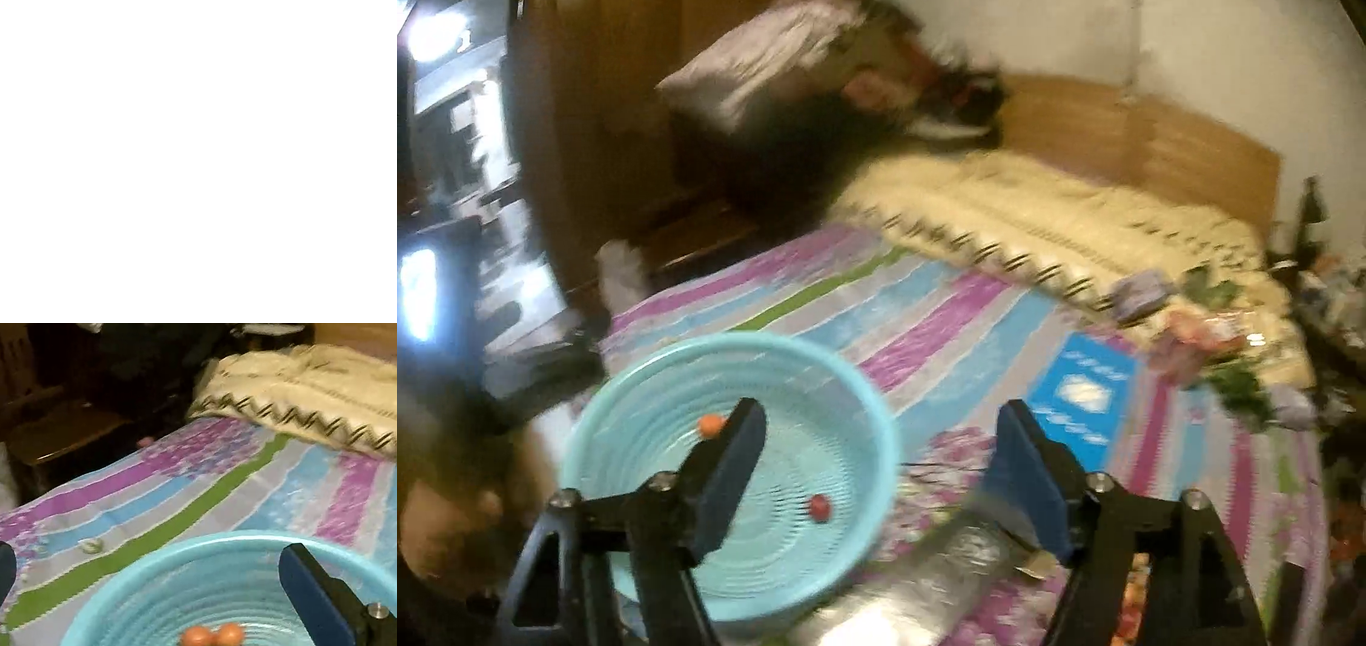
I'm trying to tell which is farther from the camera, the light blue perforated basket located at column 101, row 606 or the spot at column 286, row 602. The spot at column 286, row 602
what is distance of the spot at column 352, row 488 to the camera 622 millimetres
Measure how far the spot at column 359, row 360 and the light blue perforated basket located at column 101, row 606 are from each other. 1360 millimetres
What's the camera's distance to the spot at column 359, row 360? 1168 millimetres
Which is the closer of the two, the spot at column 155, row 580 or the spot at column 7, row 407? The spot at column 155, row 580
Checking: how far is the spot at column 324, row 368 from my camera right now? 1189 millimetres
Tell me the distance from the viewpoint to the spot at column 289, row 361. 1163 millimetres
